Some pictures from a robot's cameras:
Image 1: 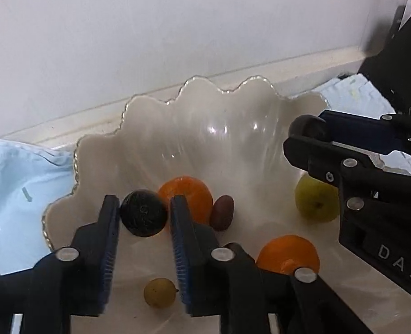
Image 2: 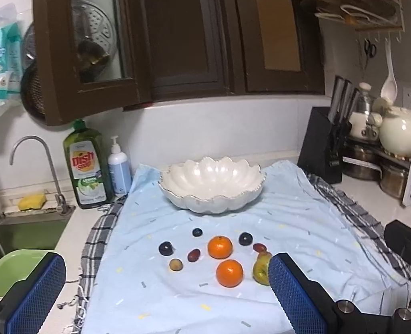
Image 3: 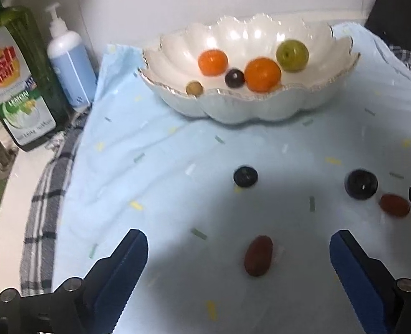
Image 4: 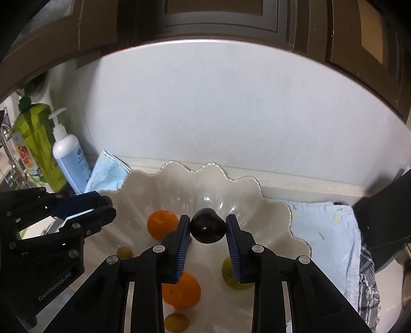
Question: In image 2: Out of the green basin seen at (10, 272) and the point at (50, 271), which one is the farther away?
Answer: The green basin seen at (10, 272).

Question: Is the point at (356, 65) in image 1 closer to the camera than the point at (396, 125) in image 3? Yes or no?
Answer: No.

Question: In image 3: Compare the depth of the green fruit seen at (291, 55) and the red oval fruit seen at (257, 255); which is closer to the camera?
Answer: The red oval fruit.

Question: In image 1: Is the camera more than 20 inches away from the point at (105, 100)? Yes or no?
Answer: No.

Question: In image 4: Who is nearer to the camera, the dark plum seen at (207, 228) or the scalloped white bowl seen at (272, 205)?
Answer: The dark plum.

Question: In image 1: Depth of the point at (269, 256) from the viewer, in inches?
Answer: Roughly 7.0 inches.

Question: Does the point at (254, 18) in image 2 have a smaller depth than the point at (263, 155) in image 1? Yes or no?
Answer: No.

